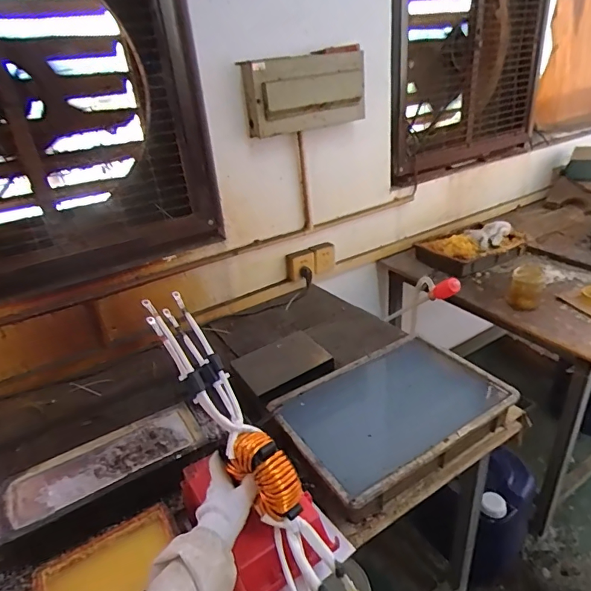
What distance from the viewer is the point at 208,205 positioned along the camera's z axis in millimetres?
1261

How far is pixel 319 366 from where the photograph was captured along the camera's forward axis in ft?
3.338

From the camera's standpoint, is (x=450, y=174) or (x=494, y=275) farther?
(x=450, y=174)

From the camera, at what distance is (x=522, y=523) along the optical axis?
4.853 feet

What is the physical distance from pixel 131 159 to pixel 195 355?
101.4 centimetres

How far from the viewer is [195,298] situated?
133.5cm

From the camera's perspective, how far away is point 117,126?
56.16 inches

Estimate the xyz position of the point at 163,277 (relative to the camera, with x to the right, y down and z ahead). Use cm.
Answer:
(-37.4, -5.0, 126.0)

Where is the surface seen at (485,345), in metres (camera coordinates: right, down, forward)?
(0.962, 0.255, 2.246)

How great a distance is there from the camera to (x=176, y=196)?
1213 millimetres

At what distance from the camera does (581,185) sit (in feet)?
6.644

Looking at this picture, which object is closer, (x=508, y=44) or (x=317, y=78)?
(x=317, y=78)

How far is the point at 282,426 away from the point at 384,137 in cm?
102.5

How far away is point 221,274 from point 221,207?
0.198m

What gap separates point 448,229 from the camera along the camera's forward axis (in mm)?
1870

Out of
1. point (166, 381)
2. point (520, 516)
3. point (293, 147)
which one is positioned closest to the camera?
point (166, 381)

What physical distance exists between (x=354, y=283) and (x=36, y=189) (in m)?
1.064

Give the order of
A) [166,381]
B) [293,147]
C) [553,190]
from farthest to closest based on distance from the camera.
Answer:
[553,190], [293,147], [166,381]

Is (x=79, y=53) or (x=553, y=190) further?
(x=553, y=190)

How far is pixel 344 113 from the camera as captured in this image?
1340 mm

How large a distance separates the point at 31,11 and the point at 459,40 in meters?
1.409

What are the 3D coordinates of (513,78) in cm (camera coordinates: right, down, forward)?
(90.6, -90.1, 184.7)

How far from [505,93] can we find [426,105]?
1.089 feet
